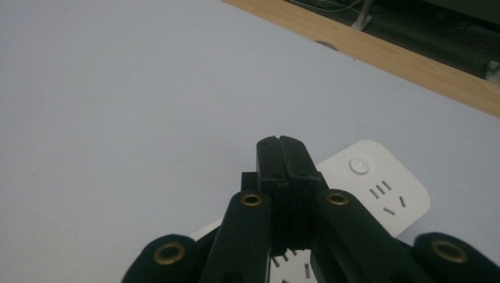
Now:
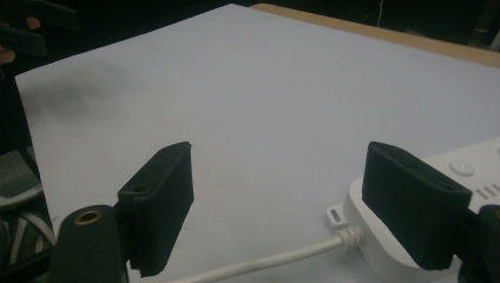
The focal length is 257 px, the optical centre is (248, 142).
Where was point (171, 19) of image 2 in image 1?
out of view
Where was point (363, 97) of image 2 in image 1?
[201, 101]
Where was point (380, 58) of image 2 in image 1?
[231, 39]
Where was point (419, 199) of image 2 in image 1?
on the gripper
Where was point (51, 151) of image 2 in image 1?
out of view
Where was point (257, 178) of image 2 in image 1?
[37, 254]
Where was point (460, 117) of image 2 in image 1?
[296, 126]
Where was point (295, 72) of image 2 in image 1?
[124, 61]
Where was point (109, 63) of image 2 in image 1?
out of view
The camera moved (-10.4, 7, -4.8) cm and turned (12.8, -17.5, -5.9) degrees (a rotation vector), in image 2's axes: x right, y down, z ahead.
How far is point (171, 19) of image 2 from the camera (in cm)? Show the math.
Match in image 1: out of view, so can't triangulate
Depth: about 72.3 cm
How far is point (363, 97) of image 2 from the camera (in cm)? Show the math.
Match in image 1: (201, 101)
Lens distortion: small
Corrected for the turn = (201, 101) rotated by (-12.8, 17.5, 5.9) degrees = (282, 159)
Shift in x = 282 - 363 = -81 px
Pixels from centre = 282 - 248 = 34 px
Depth = (focal length * move right - pixels from centre * move ahead) / shift = (257 * (-10.4) - 34 * (-4.8)) / (-81) = (-2672.8 - (-163.2)) / (-81) = -2509.6 / (-81) = 31.0 cm
